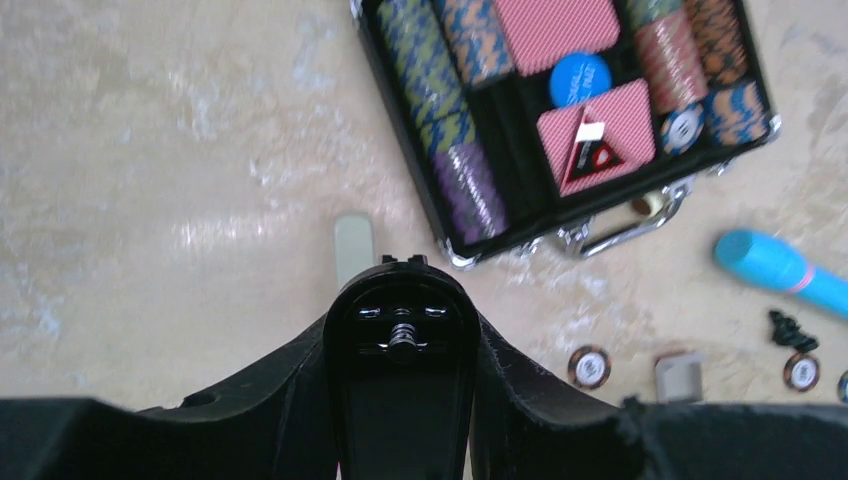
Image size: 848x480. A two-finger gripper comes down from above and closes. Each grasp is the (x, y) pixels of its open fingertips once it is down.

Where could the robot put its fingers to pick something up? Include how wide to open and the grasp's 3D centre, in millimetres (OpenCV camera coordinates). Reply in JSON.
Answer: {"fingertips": [[767, 347], [801, 314]], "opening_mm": 48, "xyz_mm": [335, 82, 402]}

